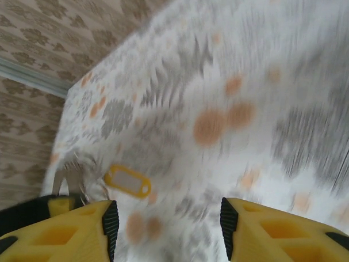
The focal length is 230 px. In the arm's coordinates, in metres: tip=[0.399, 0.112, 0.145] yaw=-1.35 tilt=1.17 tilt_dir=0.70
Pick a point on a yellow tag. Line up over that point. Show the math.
Yellow tag: pixel (128, 182)
Where the gripper would land: (294, 225)
Error right in the image ≈ -0.228 m
Error up in the image ≈ 0.082 m
Image right, in the arm's axes = (cos(yaw), sin(yaw)) = (cos(-1.35), sin(-1.35)) = (0.219, -0.976)
Image up, in the arm's axes = (-sin(yaw), cos(yaw)) = (0.976, 0.219)
Move = error right * image right + error up * image up = -0.228 * (0.219, -0.976) + 0.082 * (0.976, 0.219) = (0.030, 0.240) m
Target = tip + move = (0.399, 0.112) + (0.030, 0.240) = (0.429, 0.352) m
Distance to move = sqrt(0.030^2 + 0.240^2) = 0.242 m
Already lined up (within 0.02 m)? 0.242 >= 0.02, so no
